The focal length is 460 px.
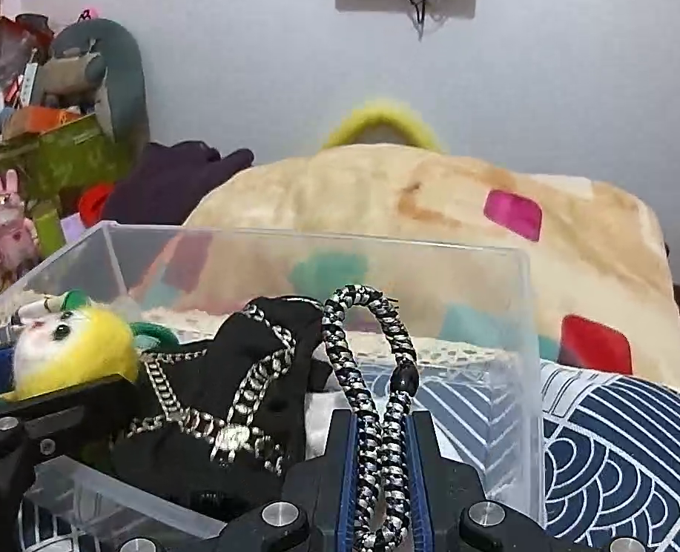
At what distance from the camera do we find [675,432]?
16.0 cm

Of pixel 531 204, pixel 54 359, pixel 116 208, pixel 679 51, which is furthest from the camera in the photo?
pixel 679 51

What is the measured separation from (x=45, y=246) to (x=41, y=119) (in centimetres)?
63.8

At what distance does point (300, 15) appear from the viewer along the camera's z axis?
128.3 cm

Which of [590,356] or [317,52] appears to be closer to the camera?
[590,356]

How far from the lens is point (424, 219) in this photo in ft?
1.900

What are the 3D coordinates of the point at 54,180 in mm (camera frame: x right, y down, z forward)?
(-945, -333, 1285)

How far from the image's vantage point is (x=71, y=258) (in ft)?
0.796

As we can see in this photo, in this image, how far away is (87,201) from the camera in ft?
3.313

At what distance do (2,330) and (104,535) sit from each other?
4.76 inches

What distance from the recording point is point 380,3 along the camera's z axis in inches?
47.37

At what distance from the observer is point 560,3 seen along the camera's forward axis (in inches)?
40.90

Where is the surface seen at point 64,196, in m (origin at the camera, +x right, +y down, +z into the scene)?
(-0.762, -0.233, 1.095)

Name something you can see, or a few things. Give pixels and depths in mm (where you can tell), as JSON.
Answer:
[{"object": "black-and-white braided cord", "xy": [381, 410]}, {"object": "patterned cloth", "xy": [633, 455], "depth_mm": 150}]

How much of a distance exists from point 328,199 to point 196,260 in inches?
15.11

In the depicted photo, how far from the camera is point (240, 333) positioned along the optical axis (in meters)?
0.147

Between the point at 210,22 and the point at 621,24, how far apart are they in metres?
1.298

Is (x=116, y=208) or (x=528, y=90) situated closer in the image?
(x=116, y=208)
